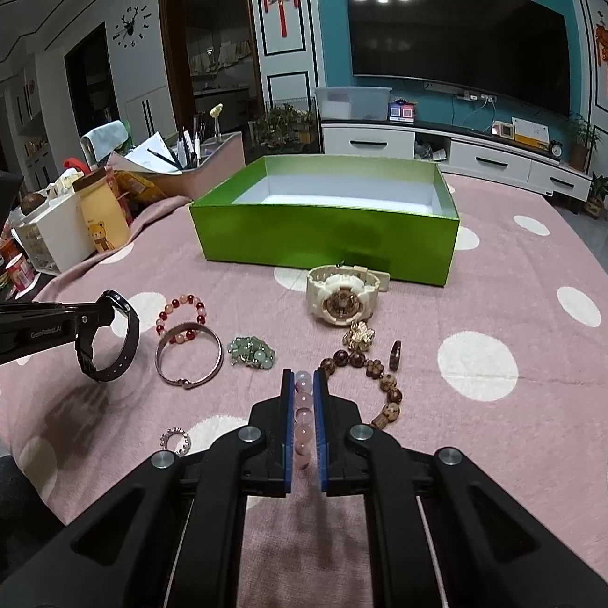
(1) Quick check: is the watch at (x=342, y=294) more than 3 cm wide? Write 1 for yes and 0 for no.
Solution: 1
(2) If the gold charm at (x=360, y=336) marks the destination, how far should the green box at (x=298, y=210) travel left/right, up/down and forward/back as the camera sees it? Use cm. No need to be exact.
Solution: right: 5 cm, then down: 11 cm, then back: 4 cm
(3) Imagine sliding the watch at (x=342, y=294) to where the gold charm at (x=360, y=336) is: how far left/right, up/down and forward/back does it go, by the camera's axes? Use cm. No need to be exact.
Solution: right: 1 cm, then down: 3 cm, then back: 1 cm
